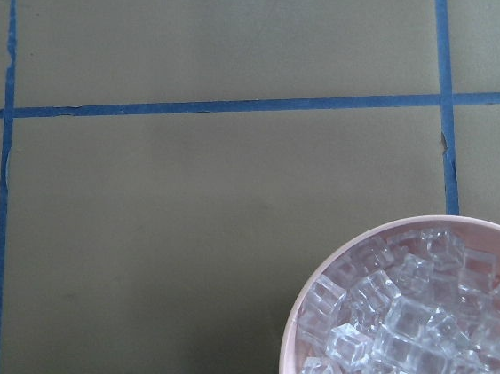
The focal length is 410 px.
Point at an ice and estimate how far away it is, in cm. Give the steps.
Location: (372, 294)
Edge pixels: (353, 324), (386, 275)
Size in pixels = sqrt((386 - 353)^2 + (324 - 275)^2) = 59 px
True size ≈ 4.3 cm
Depth = focal length * true size / size in pixels = 410 * 4.3 / 59 = 29.9 cm
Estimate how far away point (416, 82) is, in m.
0.360
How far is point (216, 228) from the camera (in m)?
0.367
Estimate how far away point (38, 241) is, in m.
0.384
